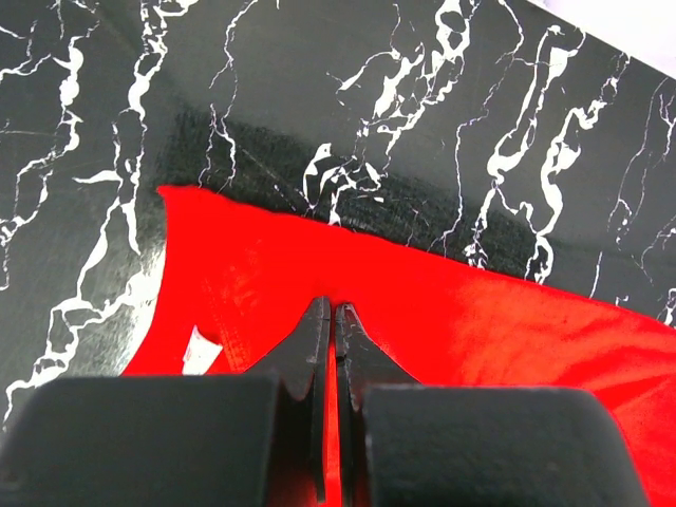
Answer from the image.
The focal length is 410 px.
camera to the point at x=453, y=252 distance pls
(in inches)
10.7 in
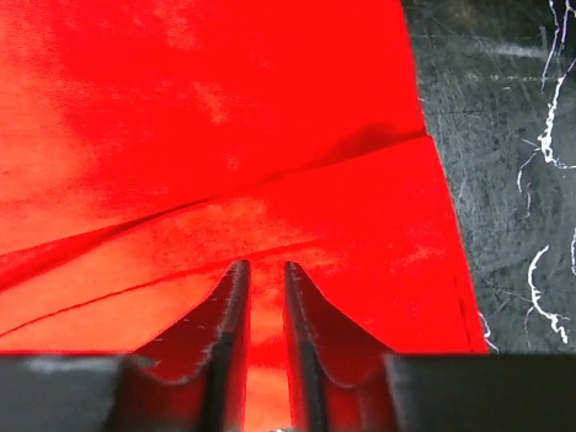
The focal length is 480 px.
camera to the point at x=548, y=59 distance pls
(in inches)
6.0 in
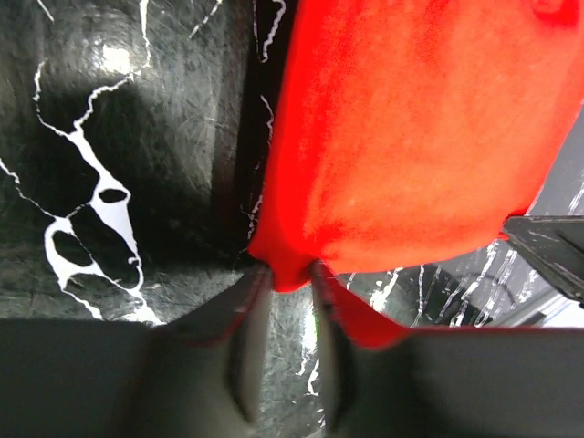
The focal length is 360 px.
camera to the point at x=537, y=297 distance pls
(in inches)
19.1 in
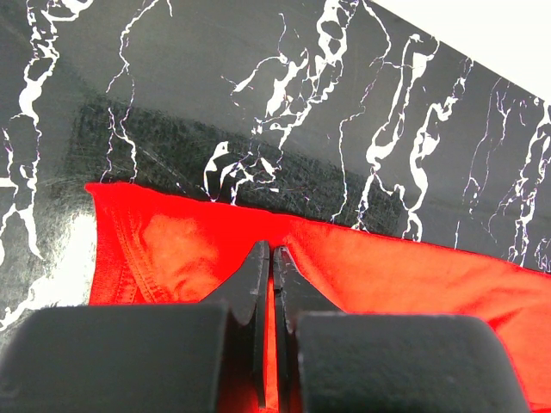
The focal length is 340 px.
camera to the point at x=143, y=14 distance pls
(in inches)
7.5 in
